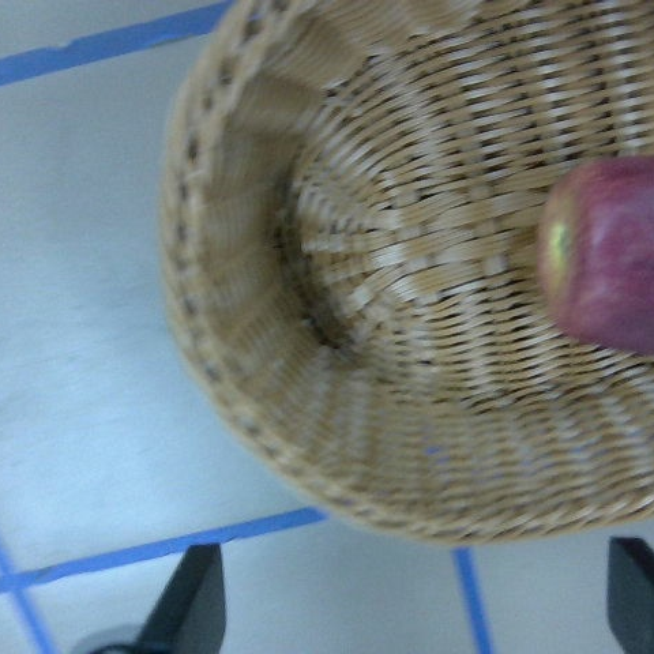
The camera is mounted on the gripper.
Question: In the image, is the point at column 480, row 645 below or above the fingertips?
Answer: In the image, the point at column 480, row 645 is below the fingertips.

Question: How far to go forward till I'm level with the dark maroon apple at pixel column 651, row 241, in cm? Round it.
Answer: I'd say 6 cm.

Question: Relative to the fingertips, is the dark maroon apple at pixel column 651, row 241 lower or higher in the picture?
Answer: The dark maroon apple at pixel column 651, row 241 is higher in the picture.

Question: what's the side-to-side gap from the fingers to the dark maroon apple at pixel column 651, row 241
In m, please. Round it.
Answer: Just about 0.08 m right.

